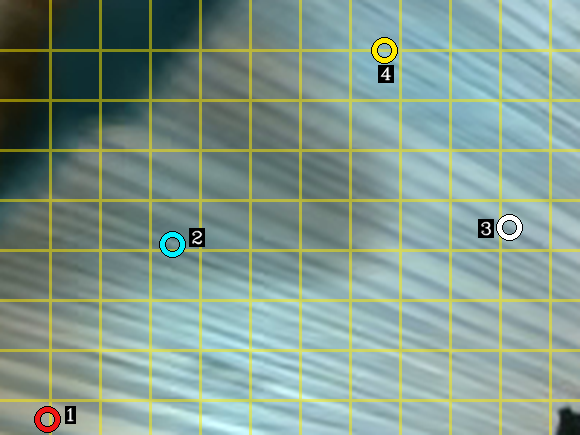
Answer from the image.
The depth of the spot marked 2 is 10.2 centimetres.
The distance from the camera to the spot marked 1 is 10.9 centimetres.
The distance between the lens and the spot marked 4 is 9.8 centimetres.
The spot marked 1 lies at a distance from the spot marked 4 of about 5.6 centimetres.
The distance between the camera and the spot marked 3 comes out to 12.1 centimetres.
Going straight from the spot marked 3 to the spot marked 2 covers 4.4 centimetres.
